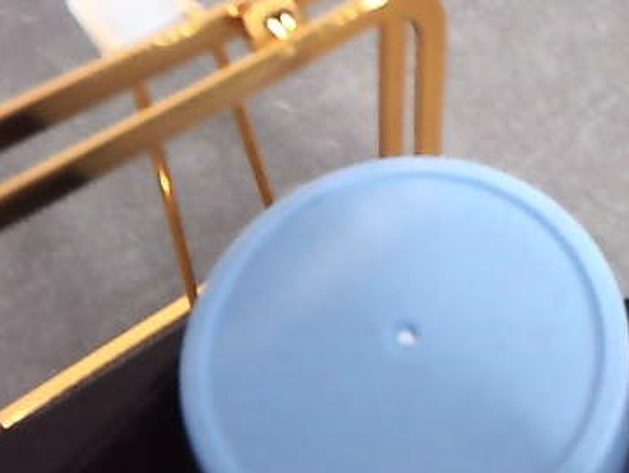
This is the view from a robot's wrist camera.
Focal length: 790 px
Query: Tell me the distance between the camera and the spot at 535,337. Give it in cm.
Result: 9
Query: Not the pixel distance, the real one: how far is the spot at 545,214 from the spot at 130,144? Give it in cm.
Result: 6
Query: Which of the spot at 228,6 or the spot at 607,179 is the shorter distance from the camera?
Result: spot at 228,6
